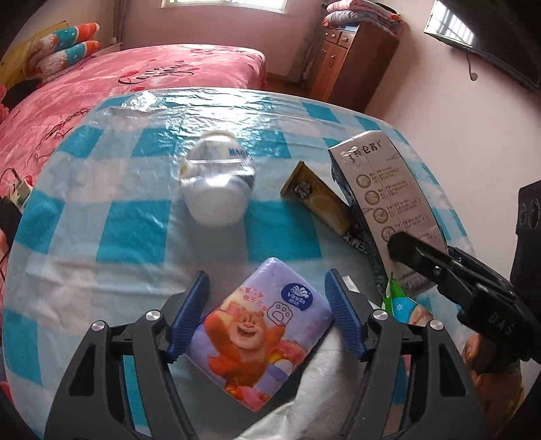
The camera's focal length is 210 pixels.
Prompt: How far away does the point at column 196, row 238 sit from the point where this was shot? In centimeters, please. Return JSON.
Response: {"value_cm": 14.0}

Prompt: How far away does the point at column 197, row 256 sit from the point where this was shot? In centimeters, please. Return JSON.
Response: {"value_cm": 13.3}

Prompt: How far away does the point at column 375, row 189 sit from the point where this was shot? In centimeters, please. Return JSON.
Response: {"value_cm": 13.3}

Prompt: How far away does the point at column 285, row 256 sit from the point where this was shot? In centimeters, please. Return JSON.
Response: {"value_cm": 14.8}

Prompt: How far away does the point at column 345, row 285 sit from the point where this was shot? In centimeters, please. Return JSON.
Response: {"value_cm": 9.7}

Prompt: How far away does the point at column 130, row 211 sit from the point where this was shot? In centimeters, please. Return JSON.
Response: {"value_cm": 13.9}

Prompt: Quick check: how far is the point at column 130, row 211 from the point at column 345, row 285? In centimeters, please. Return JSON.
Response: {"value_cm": 15.9}

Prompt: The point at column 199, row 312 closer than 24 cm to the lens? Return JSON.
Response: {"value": true}

